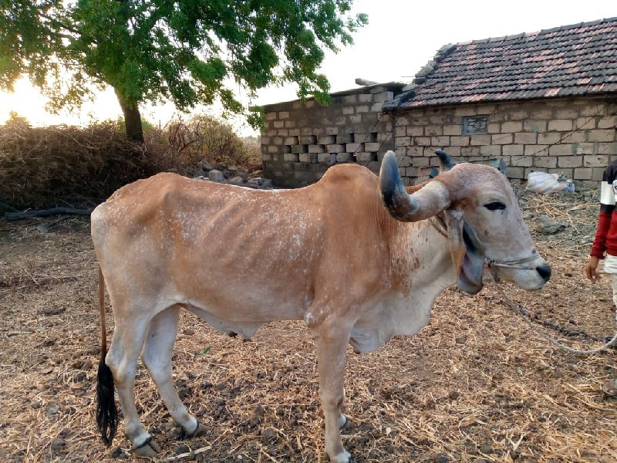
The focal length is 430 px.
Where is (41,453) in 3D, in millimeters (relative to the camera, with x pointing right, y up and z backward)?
(-1784, -1480, -2887)

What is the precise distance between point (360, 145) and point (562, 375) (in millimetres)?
10247

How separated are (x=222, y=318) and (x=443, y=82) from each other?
1143 cm

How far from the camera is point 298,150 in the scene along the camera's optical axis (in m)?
14.5

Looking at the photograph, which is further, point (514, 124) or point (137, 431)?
point (514, 124)

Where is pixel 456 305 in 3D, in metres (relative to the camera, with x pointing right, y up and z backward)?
(1.73, -0.87, -5.08)

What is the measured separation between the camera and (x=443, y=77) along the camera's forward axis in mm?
12406

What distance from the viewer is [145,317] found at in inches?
107

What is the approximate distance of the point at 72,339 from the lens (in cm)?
440

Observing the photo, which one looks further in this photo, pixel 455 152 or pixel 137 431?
pixel 455 152

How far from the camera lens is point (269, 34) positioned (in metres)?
10.7

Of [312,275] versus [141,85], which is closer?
[312,275]

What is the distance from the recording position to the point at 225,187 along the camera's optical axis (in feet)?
9.36

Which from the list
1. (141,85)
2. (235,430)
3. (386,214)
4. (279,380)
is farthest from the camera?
(141,85)

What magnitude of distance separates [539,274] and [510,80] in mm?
10339

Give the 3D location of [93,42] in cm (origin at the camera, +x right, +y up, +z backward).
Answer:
(-439, 387, -884)

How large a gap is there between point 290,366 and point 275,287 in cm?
157

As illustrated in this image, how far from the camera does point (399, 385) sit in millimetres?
3547

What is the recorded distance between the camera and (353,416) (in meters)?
3.21

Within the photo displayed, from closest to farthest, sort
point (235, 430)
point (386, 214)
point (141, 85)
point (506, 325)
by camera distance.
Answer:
point (386, 214)
point (235, 430)
point (506, 325)
point (141, 85)

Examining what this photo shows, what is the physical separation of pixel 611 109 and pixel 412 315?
952 centimetres

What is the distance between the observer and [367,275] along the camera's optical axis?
243 centimetres

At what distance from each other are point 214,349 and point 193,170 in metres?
10.8
